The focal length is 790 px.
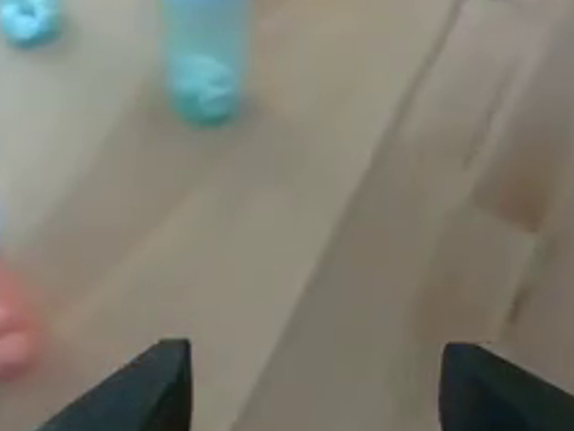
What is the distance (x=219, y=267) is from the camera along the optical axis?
0.225 metres

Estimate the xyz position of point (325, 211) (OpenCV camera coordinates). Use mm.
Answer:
(11, -1, 236)

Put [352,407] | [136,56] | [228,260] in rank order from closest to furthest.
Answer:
[228,260]
[136,56]
[352,407]

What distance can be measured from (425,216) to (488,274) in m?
0.044

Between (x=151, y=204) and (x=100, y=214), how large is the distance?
0.015m

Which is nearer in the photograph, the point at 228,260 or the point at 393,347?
the point at 228,260

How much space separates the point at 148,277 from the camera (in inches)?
8.75

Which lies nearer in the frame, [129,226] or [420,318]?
[129,226]

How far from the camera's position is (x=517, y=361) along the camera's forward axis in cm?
37.0

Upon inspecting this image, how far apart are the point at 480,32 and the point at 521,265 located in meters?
0.156

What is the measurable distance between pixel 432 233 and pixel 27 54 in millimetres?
224

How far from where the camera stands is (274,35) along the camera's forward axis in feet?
0.890

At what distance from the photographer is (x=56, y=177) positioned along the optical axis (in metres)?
0.237

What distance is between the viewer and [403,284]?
1.272 ft

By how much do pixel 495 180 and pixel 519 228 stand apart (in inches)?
1.21

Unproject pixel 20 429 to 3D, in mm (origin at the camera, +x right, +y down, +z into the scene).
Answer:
(-69, 55, 198)

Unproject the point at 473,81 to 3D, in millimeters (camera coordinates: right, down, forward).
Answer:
(106, -77, 457)

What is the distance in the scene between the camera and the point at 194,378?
0.206 metres

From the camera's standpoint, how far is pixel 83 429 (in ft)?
0.244

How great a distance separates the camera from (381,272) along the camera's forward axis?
0.390m

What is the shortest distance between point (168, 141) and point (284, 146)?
36mm

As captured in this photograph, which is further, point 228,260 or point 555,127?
point 555,127

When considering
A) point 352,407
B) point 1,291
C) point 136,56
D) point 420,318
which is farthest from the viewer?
point 420,318
